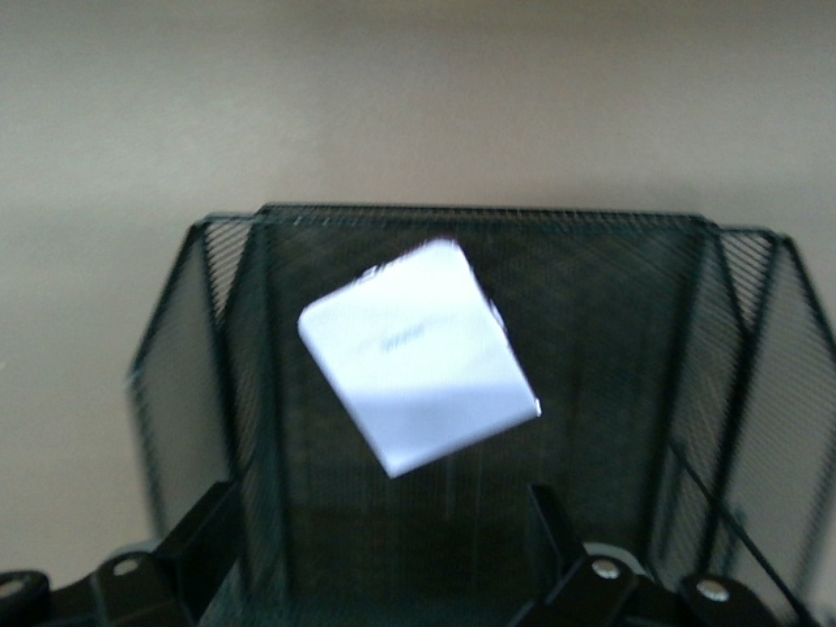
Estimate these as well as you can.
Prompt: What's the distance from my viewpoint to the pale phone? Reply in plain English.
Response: 209 millimeters, roughly.

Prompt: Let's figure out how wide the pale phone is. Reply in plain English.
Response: 76 millimeters

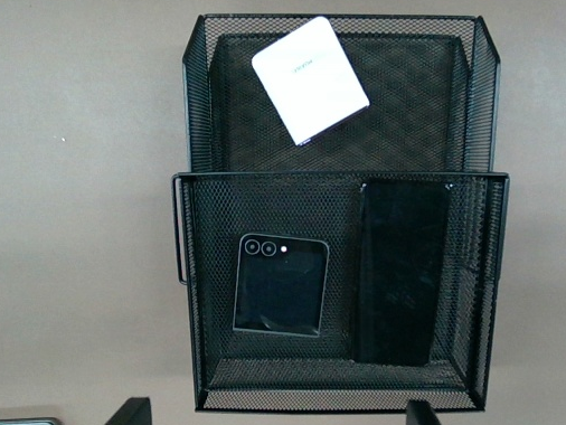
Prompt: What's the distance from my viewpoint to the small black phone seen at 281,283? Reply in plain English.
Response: 356 millimeters, roughly.

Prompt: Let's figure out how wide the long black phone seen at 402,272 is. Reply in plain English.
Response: 66 millimeters

